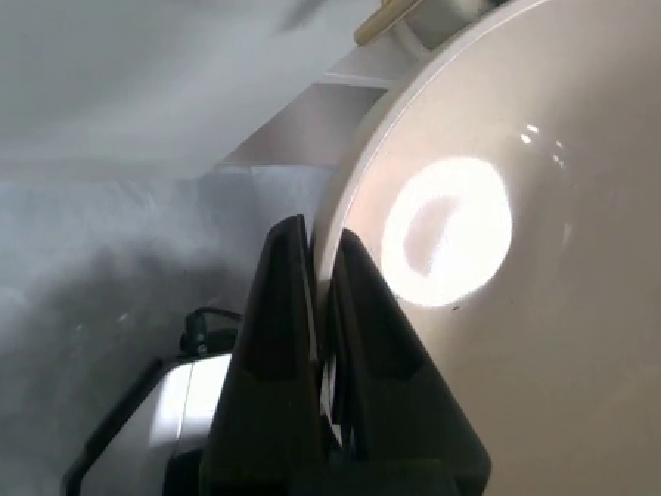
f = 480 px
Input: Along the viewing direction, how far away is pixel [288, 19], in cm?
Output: About 26.6 cm.
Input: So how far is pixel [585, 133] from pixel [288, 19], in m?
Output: About 0.172 m.
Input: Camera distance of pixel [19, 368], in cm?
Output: About 61.3 cm.
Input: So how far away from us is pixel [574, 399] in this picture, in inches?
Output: About 6.5 in.
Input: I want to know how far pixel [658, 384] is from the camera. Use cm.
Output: About 15.9 cm.
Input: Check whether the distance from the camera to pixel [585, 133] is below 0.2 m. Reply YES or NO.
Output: YES.
